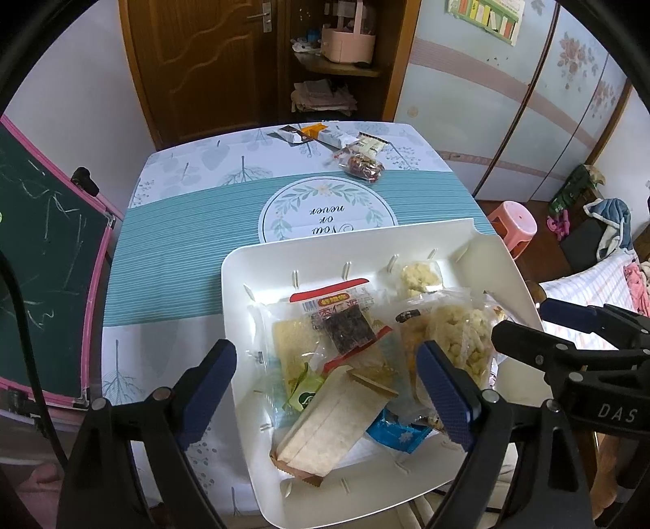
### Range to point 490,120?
33.6 inches

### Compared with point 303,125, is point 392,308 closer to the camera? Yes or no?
yes

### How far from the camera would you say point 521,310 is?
8.8 inches

